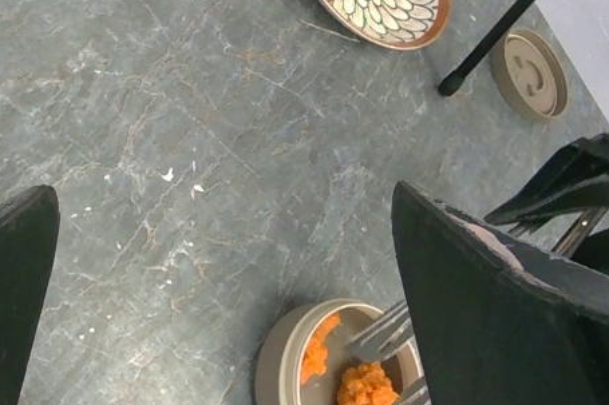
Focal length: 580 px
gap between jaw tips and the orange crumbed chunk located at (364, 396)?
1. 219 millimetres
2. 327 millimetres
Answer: 2
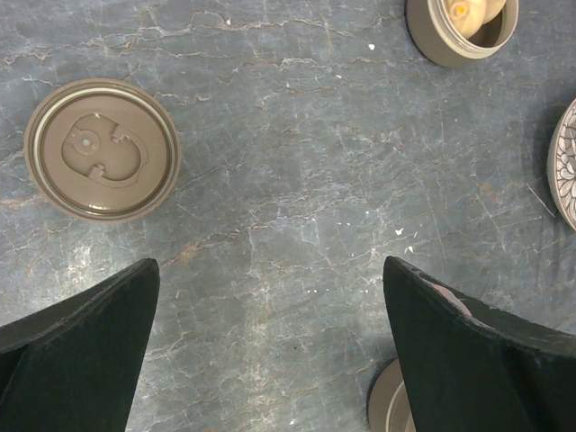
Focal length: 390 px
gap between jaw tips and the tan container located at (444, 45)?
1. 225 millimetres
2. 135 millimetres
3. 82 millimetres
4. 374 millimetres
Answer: 4
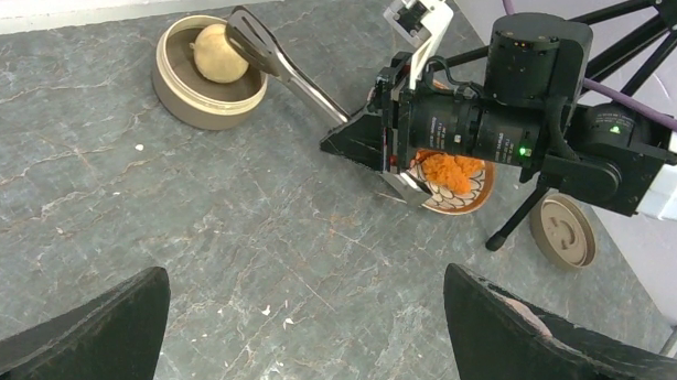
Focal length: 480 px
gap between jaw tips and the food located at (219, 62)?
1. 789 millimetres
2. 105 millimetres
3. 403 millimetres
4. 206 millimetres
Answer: 3
